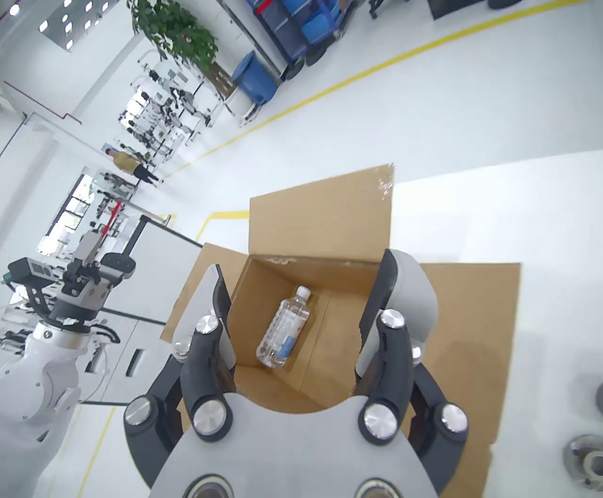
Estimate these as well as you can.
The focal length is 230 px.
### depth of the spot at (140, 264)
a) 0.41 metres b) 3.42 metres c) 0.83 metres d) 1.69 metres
c

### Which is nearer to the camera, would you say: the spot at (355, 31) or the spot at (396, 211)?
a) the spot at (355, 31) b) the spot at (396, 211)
b

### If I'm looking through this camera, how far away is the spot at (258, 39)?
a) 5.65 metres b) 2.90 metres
b

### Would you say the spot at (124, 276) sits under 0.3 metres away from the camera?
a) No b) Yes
a

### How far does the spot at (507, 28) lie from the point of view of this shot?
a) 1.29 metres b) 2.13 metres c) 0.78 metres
a

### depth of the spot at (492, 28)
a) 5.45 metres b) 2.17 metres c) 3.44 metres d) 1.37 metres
d

